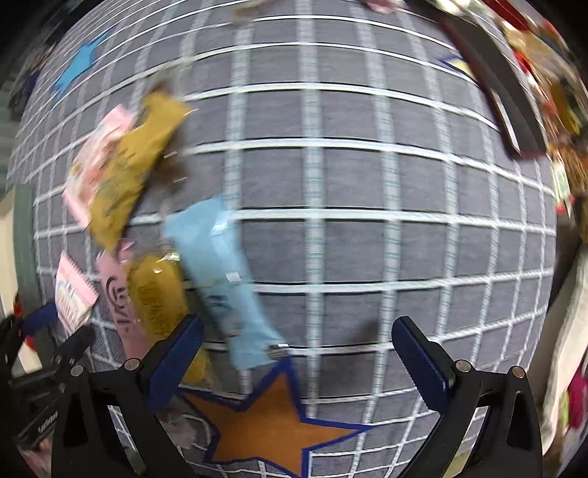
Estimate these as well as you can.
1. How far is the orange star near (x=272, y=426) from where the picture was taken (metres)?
Somewhere near 0.161 metres.
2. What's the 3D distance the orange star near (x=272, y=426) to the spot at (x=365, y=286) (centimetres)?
About 15.4 centimetres.
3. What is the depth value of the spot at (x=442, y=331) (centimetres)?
Depth: 14.3 centimetres.
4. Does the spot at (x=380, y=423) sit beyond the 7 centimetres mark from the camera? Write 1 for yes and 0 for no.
1
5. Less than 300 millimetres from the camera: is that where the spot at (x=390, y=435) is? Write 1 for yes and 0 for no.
1
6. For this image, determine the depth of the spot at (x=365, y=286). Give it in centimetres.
About 14.2 centimetres.
